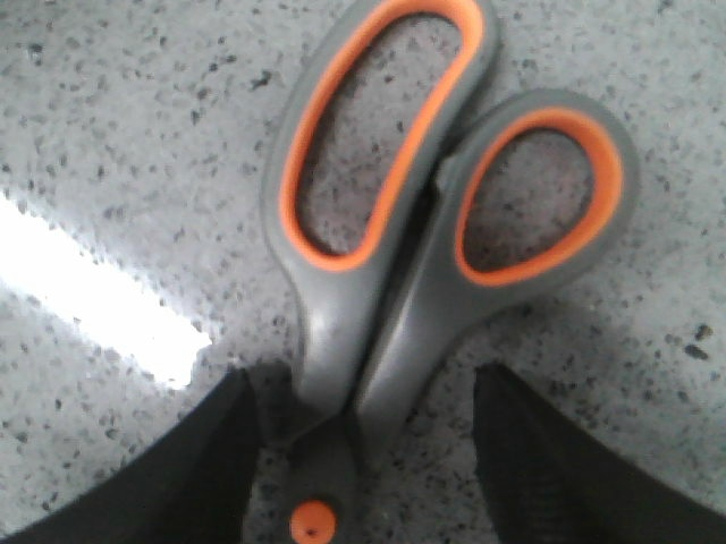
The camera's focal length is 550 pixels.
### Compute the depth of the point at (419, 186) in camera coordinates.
I'd say 12.0 cm.

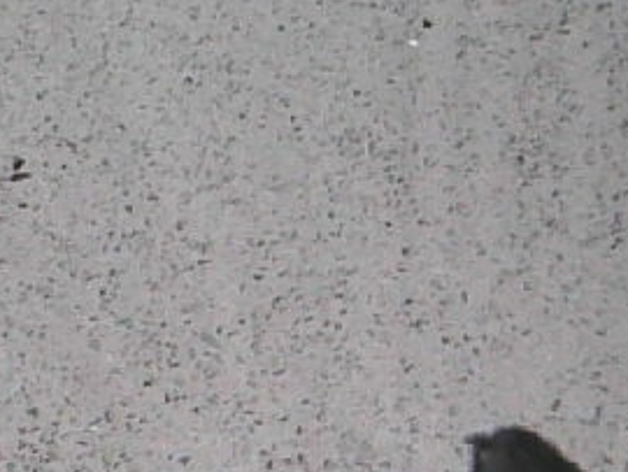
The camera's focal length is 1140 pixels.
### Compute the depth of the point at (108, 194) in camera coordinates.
I'd say 33.6 cm.

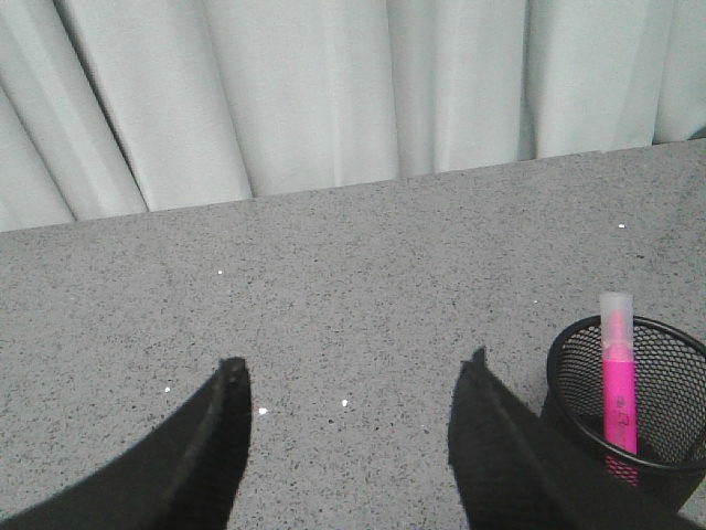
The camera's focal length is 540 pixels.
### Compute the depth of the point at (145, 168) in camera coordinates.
I'd say 52.3 cm.

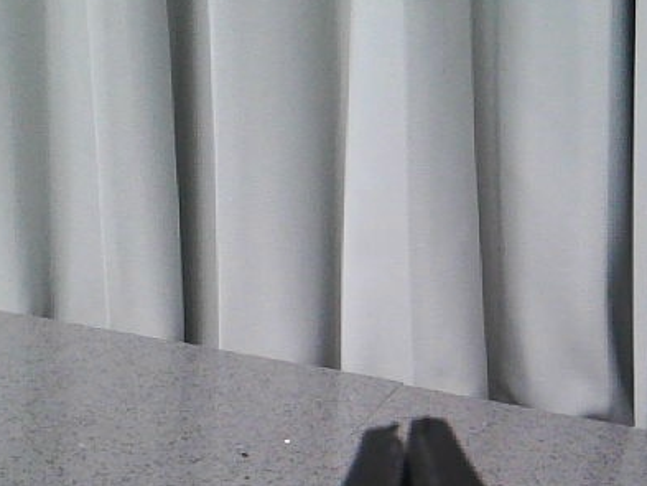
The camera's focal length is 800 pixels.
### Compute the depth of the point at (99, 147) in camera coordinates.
I'd say 73.5 cm.

